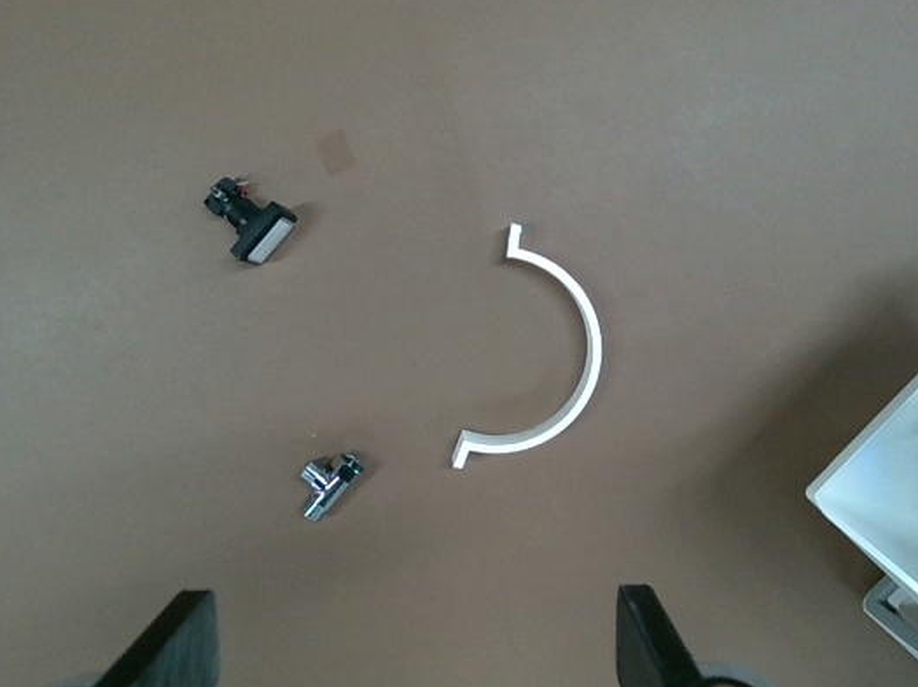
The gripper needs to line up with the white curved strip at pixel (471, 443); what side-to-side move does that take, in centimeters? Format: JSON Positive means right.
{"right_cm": 1.6}

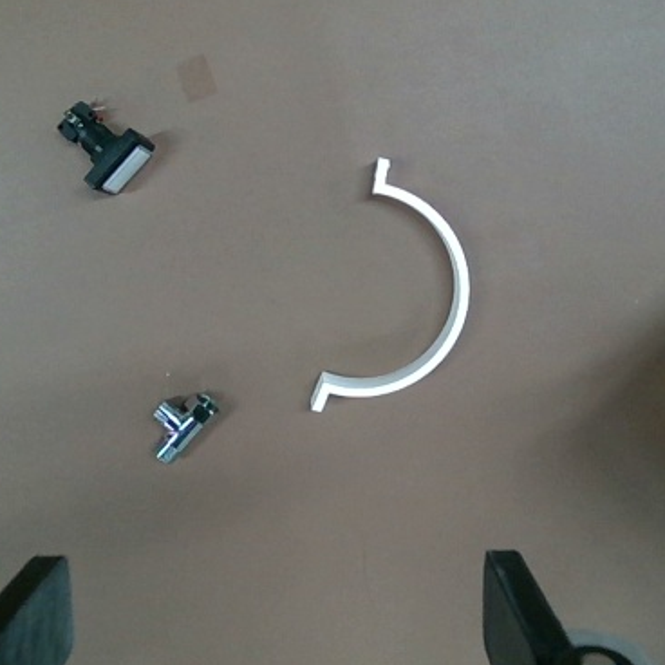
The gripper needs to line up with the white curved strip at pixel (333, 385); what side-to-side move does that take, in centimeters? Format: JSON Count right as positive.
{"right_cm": 1.6}

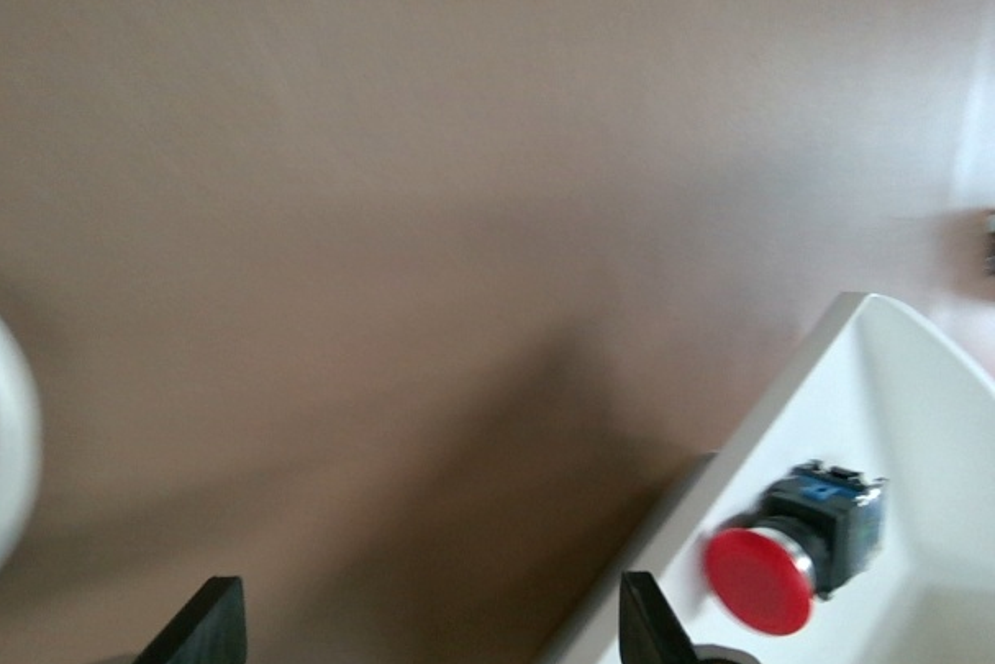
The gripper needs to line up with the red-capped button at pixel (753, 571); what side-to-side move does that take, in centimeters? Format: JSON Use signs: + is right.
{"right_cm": 11.1}

